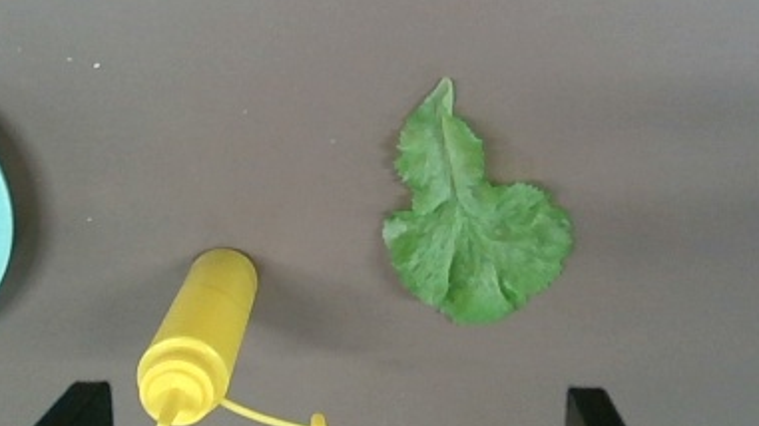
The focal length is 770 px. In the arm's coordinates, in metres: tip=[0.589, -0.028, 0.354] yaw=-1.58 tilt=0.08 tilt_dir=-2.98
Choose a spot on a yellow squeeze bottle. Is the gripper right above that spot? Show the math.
Yellow squeeze bottle: at (186, 365)
Where the gripper would land: (368, 111)
Gap right in the image ≈ -0.090 m
Gap up in the image ≈ -0.096 m
Image right, in the arm's axes = (cos(yaw), sin(yaw)) = (cos(-1.58), sin(-1.58)) = (-0.009, -1.000)
Image up, in the arm's axes = (-sin(yaw), cos(yaw)) = (1.000, -0.009)
Move = gap right × image right + gap up × image up = -0.090 × (-0.009, -1.000) + (-0.096) × (1.000, -0.009) = (-0.095, 0.091) m
Goal = tip + move = (0.589, -0.028) + (-0.095, 0.091) = (0.494, 0.063) m
Length of the move = √((-0.095)² + 0.091²) = 0.132 m
Lined up (within 0.02 m)? 0.132 ≥ 0.02, so no
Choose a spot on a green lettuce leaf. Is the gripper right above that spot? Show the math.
Green lettuce leaf: at (479, 245)
Where the gripper would land: (368, 111)
Gap right in the image ≈ 0.073 m
Gap up in the image ≈ -0.092 m
Image right, in the arm's axes = (cos(yaw), sin(yaw)) = (cos(-1.58), sin(-1.58)) = (-0.009, -1.000)
Image up, in the arm's axes = (-sin(yaw), cos(yaw)) = (1.000, -0.009)
Move = gap right × image right + gap up × image up = 0.073 × (-0.009, -1.000) + (-0.092) × (1.000, -0.009) = (-0.093, -0.072) m
Goal = tip + move = (0.589, -0.028) + (-0.093, -0.072) = (0.496, -0.100) m
Length of the move = √((-0.093)² + (-0.072)²) = 0.118 m
Lined up (within 0.02 m)? 0.118 ≥ 0.02, so no
